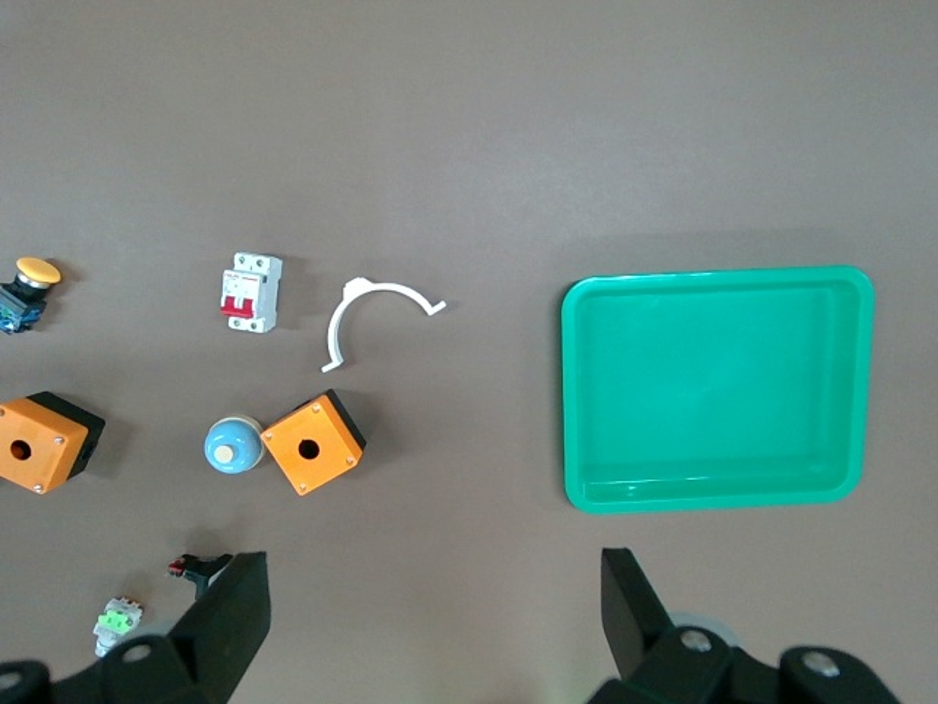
width of the green tray? Report lengths in centimetres.
33.5
How far does the green tray lie from the point of view of this shot? Report lengths in centimetres.
63.8
